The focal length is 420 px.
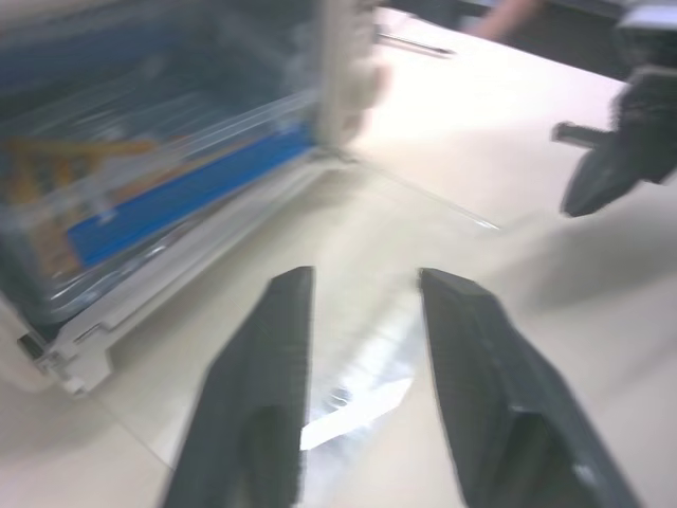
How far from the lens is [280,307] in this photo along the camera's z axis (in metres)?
0.079

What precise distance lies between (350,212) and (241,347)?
254 millimetres

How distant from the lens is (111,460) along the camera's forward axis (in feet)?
0.653

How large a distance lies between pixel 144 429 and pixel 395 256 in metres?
0.185

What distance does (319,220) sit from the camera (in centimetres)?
31.0

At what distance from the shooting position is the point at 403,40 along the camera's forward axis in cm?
55.4

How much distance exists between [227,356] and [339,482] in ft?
0.522

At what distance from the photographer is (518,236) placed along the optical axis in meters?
0.312

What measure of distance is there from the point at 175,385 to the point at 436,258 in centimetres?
18.6

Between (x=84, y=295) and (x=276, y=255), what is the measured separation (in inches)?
4.54

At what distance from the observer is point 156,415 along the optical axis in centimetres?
21.3

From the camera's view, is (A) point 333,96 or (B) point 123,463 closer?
(B) point 123,463

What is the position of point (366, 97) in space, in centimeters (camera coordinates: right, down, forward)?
(2.4, -13.4, 35.2)

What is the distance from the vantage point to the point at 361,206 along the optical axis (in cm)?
32.4

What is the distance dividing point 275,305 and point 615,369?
25.1 cm

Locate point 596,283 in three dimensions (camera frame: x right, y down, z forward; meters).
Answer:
(0.178, 0.019, 0.286)

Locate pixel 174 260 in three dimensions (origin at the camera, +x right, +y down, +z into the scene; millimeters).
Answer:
(-96, 3, 242)

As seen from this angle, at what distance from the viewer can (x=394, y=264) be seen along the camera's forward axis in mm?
291

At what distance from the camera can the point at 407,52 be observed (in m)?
0.527

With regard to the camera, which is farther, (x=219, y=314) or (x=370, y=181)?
(x=370, y=181)

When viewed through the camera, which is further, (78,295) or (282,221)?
(282,221)
